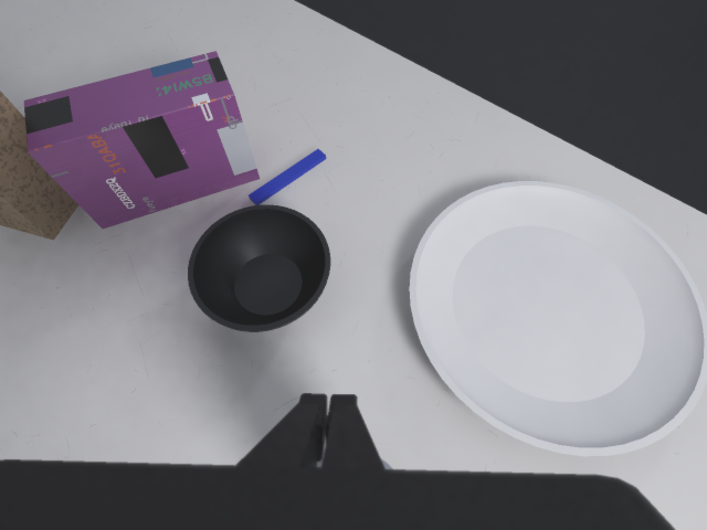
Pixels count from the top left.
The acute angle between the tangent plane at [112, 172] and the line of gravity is 0°.
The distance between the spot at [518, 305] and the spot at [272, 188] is 8.9 in.
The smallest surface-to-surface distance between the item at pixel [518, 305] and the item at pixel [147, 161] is 6.2 in.
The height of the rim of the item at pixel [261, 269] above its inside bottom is 1.4 in.
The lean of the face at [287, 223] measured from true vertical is 24°.
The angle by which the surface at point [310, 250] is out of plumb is 31°.
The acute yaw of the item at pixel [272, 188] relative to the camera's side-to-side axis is 42°.
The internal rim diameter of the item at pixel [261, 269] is 3.7 in.
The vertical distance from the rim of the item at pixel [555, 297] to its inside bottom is 0.6 in.
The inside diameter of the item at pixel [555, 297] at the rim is 8.0 in.
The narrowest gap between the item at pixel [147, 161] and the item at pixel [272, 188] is 0.4 in.
